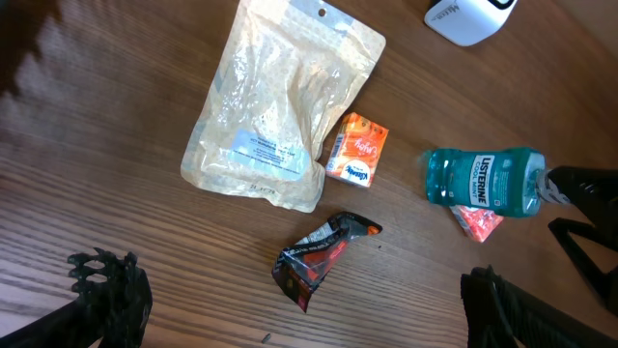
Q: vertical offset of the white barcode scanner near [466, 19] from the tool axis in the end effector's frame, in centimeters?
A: up: 7.5 cm
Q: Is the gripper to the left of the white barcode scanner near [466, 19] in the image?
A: yes
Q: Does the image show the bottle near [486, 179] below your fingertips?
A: no
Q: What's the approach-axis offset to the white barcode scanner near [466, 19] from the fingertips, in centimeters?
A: about 36.2 cm
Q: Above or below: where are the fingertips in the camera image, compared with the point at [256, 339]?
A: above
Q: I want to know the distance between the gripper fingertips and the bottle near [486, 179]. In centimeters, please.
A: about 31.9 cm
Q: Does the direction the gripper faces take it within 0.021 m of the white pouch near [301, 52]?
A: no
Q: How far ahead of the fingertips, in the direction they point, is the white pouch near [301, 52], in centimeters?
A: about 27.2 cm
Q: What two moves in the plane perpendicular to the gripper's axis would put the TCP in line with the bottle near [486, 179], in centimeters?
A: right: 19.5 cm / down: 8.5 cm
